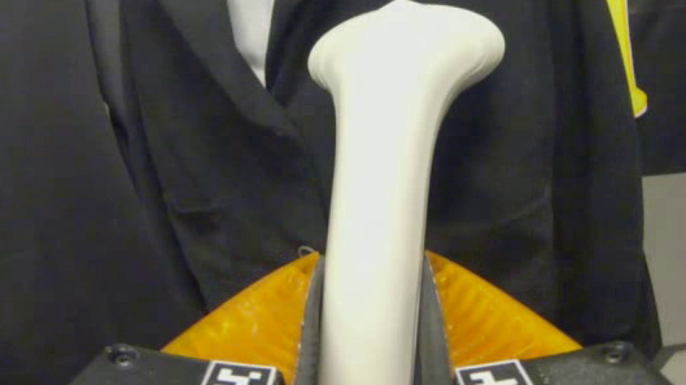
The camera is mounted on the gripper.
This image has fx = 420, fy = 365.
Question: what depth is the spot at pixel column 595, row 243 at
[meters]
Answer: About 0.263 m from the camera.

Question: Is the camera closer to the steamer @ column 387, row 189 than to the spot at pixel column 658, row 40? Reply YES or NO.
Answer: YES

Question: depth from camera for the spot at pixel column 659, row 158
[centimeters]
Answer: The depth is 62.3 cm.

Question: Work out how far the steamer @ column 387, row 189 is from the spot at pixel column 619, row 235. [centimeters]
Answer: Approximately 21.8 cm.

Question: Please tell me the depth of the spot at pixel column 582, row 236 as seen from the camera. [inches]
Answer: Approximately 10.6 in.

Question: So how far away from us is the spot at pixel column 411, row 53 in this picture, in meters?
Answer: Looks like 0.147 m.

